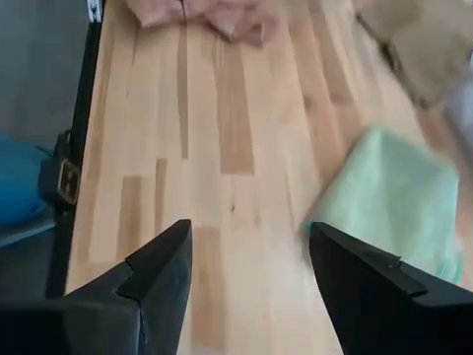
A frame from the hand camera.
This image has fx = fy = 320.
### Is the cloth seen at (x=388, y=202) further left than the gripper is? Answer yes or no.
No.

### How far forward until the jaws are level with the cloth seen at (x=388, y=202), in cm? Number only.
26.1

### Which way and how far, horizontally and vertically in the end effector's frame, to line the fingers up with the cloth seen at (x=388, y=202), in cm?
right by 19.3, then down by 10.9

